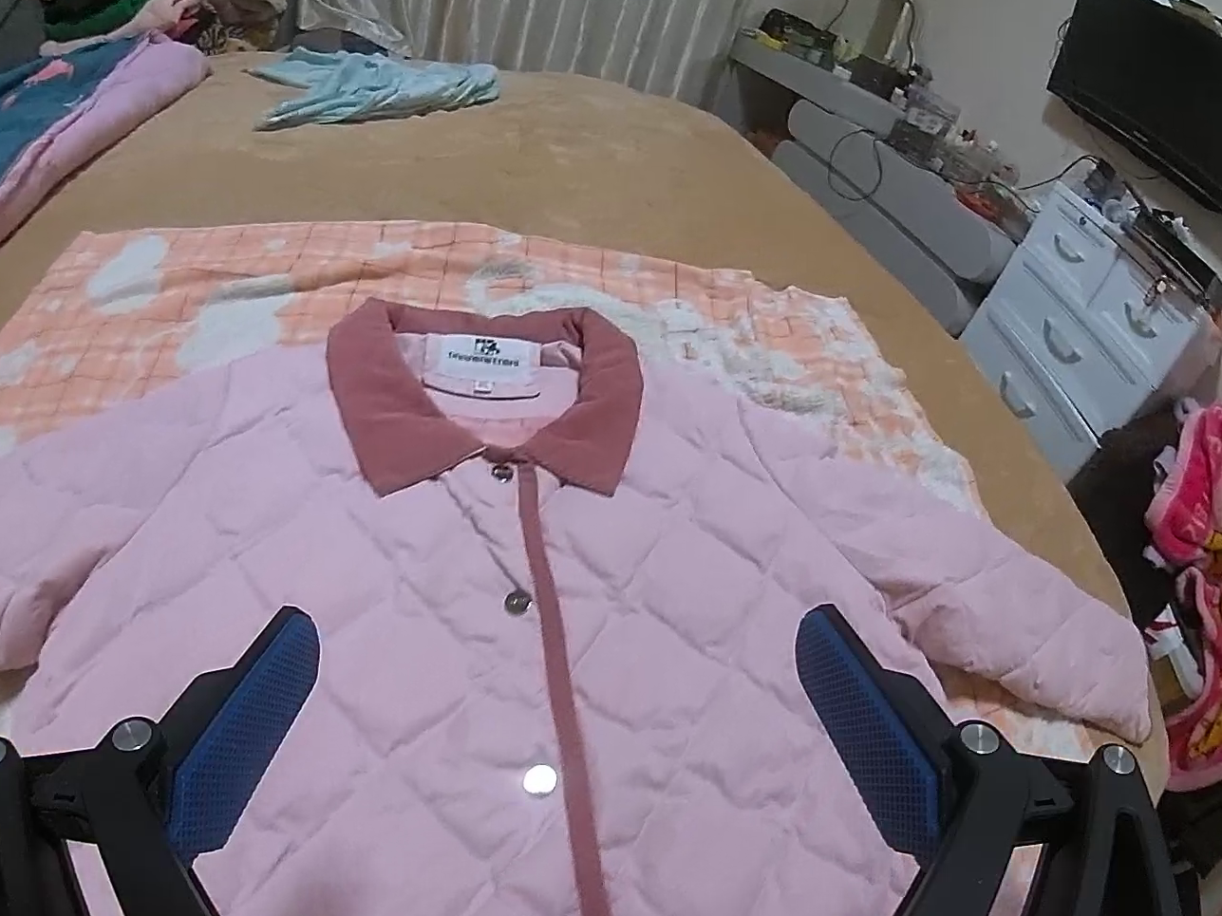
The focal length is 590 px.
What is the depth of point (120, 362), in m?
0.382
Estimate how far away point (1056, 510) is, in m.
0.506
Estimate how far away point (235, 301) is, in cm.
45.6
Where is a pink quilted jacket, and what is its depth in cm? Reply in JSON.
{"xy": [573, 575], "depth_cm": 32.1}
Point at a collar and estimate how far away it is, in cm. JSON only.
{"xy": [400, 434], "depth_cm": 35.6}
